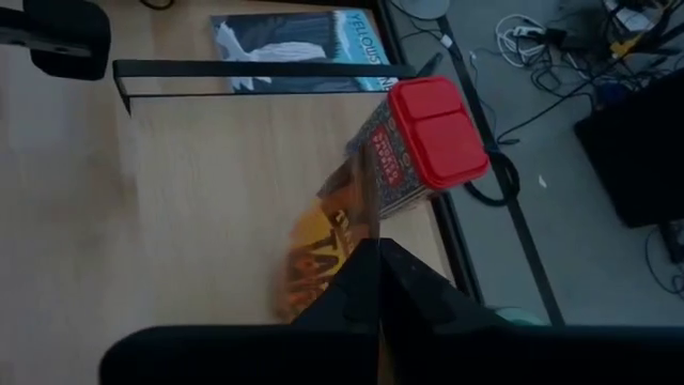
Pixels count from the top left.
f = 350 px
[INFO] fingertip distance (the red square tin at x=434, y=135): 10.2 cm
